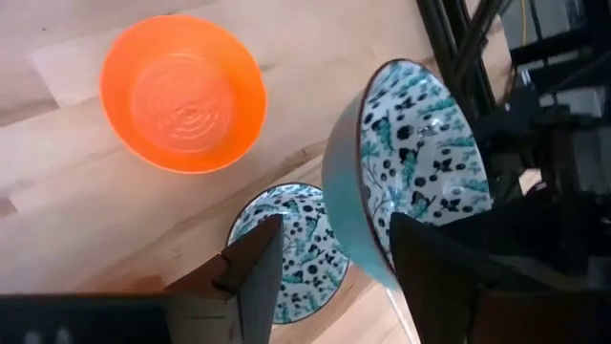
Compare point (408, 148) with point (171, 43): which one is closer to the camera? Point (408, 148)
Compare point (120, 248) with point (465, 27): which one is closer to the camera? Point (120, 248)
Compare point (520, 247) with point (95, 126): which one is closer to the camera? Point (520, 247)
Give the depth of point (275, 155) relative to the camera. (in cm) 32.0cm
